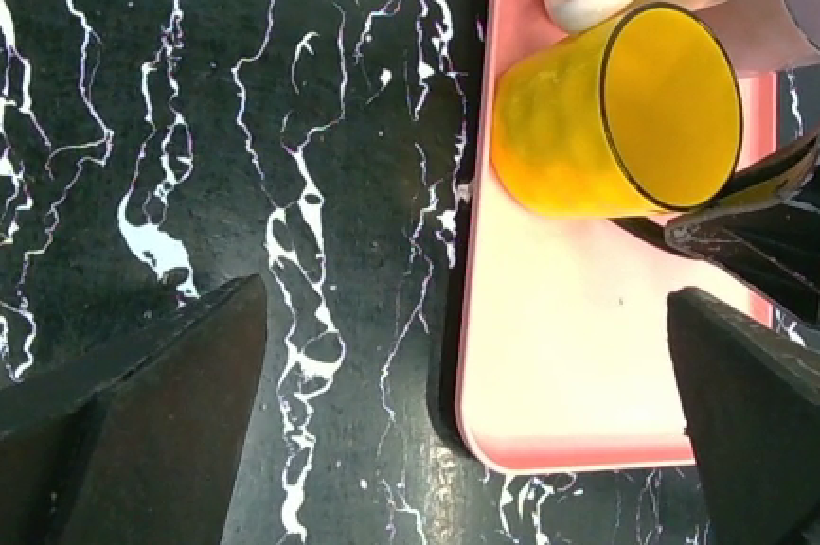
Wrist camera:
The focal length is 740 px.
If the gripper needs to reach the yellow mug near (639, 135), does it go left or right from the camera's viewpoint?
right

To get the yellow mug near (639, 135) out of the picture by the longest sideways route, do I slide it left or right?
left

